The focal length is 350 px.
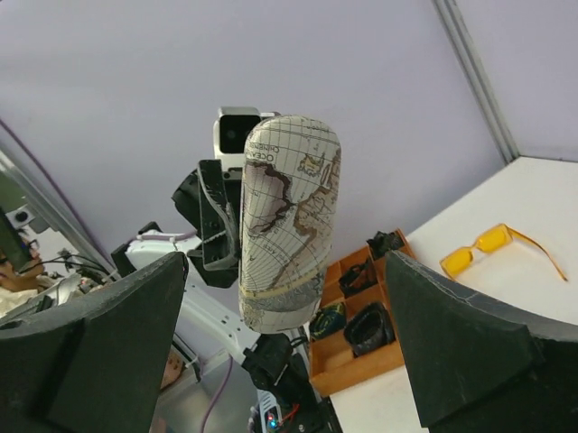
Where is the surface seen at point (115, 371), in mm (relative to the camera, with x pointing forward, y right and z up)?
(88, -44, -39)

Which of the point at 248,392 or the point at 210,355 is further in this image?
the point at 210,355

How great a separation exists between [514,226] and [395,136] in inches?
13.65

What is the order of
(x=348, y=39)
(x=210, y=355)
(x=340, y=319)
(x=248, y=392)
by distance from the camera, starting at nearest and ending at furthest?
(x=340, y=319) < (x=248, y=392) < (x=348, y=39) < (x=210, y=355)

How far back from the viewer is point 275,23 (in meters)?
0.780

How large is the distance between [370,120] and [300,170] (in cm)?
72.8

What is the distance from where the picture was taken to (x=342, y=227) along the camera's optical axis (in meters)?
0.932

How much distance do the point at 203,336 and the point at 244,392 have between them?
230mm

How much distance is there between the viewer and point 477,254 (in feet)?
2.251

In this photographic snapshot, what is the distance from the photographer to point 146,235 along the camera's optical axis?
22.96 inches

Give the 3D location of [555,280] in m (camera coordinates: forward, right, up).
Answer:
(0.549, 0.420, -0.100)

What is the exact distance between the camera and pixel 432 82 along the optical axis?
2.863 feet

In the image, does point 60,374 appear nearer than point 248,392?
Yes

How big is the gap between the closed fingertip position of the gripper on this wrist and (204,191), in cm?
16.9

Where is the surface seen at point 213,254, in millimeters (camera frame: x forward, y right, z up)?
(301, -64, -32)

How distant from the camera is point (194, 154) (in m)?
0.823

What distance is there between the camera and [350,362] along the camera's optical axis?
1.947ft

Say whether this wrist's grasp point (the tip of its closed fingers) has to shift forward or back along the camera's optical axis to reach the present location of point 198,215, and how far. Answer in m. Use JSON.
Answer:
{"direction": "forward", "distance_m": 0.258}

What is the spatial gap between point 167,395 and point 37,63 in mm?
853

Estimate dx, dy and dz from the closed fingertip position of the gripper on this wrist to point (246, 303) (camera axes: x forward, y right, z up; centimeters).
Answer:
(9.2, -2.7, -4.2)

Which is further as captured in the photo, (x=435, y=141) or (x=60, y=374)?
(x=435, y=141)

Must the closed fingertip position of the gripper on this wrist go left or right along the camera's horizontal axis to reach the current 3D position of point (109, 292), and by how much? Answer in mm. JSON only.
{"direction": "left", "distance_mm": 48}

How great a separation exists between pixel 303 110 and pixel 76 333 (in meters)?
0.820

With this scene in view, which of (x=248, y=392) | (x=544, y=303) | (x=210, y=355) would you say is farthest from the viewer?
(x=210, y=355)

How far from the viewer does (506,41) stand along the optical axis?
0.746 m

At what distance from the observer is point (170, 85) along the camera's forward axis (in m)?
0.777
